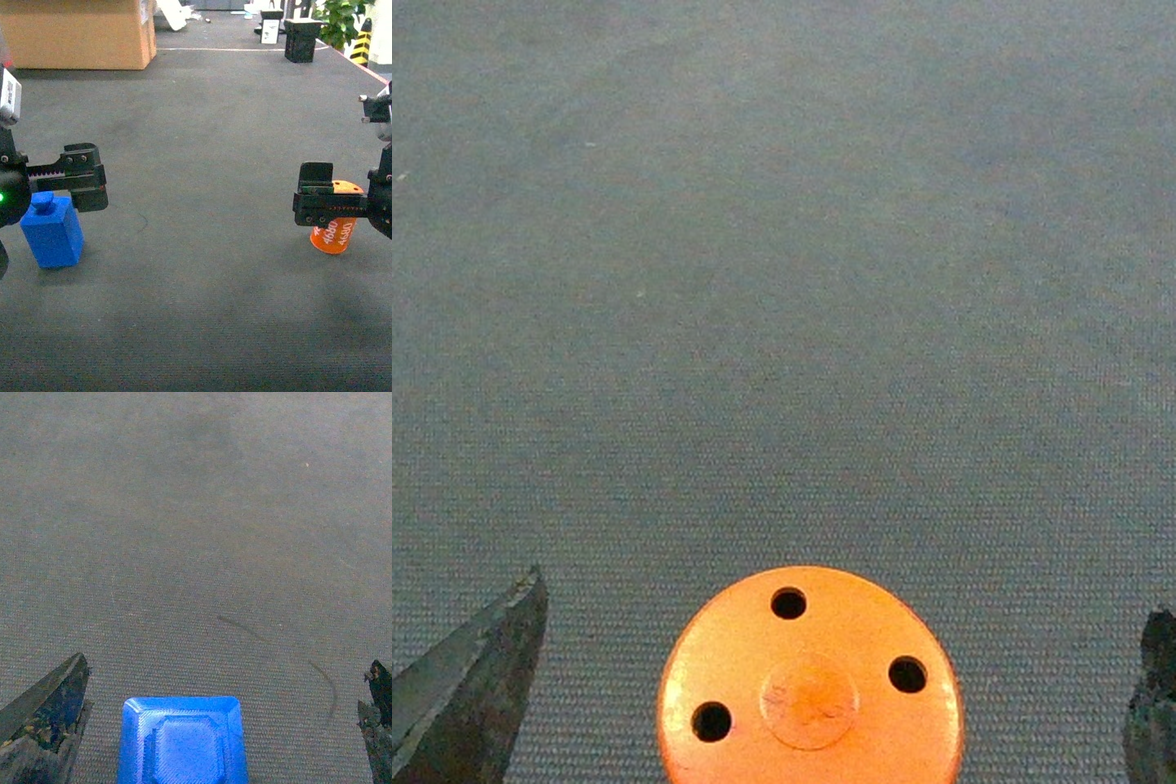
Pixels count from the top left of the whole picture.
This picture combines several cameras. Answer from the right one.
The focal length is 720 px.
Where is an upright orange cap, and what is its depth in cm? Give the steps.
Position in the image: (810, 708)
Edges: (658, 712), (962, 712)
Size in the image = 962 - 658 = 304 px
Real size ~ 4.3 cm
Distance = focal length * real size / size in the image = 720 * 4.3 / 304 = 10.2 cm
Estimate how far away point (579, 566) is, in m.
0.214
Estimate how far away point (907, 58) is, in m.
0.490
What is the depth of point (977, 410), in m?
0.251
